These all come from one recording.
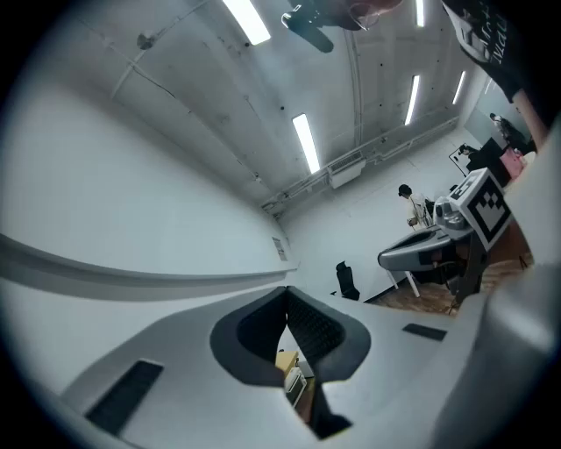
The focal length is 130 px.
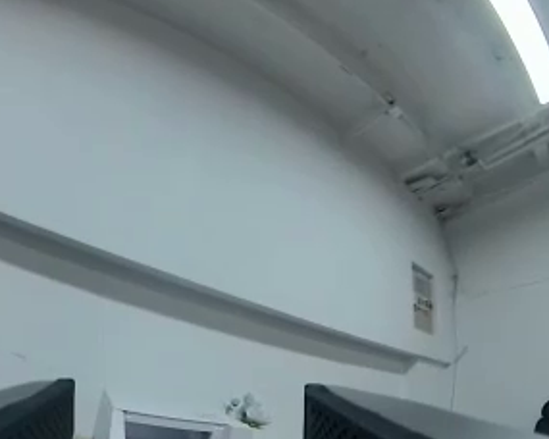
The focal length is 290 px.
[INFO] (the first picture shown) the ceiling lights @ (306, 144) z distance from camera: 1.97 meters
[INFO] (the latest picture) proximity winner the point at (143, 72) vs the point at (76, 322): the point at (76, 322)
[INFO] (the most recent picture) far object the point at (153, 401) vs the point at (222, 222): the point at (222, 222)
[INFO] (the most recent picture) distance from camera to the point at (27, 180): 0.87 meters
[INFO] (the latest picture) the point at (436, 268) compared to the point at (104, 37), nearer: the point at (104, 37)
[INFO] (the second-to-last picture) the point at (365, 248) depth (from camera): 3.15 meters
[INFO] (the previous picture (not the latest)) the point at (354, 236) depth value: 3.33 meters
